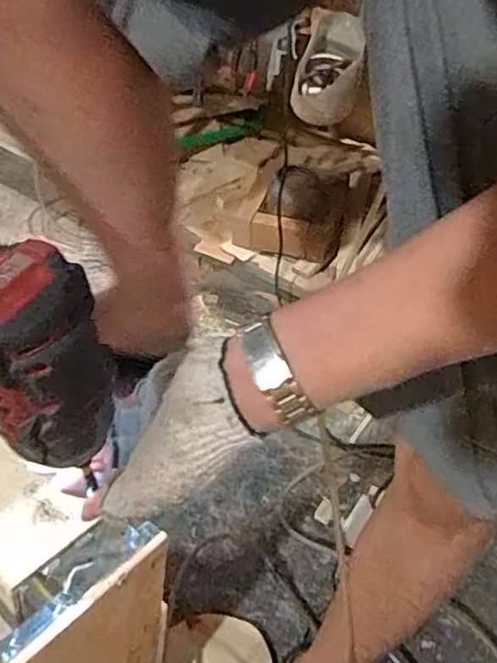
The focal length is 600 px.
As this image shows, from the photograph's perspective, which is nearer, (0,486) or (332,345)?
(332,345)

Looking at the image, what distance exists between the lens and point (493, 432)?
1.432 ft

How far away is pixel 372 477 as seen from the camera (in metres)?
1.089

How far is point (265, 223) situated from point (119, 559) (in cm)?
86.2

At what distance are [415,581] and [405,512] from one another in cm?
6.9

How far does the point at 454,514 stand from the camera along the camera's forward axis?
0.517 meters

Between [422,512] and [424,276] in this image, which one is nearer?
[424,276]

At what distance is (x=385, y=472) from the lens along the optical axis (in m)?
1.093

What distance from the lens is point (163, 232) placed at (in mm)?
440

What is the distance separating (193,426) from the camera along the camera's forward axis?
0.314 m

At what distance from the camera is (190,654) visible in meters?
0.814

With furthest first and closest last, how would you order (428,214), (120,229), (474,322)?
(120,229) > (428,214) > (474,322)

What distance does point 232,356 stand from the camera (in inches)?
12.46

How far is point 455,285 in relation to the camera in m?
0.282

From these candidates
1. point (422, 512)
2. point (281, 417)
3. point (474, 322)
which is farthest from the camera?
point (422, 512)

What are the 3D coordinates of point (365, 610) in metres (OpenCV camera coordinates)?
(0.117, 0.277, 0.629)

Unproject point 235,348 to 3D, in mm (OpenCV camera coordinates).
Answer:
(-7, 8, 318)

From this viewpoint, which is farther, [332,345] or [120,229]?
[120,229]

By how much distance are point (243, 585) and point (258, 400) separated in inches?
27.51

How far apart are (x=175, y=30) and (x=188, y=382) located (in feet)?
0.613

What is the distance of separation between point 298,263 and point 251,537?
1.858ft

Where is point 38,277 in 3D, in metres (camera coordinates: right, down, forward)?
(-0.089, -0.023, 0.251)

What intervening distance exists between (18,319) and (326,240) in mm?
1077
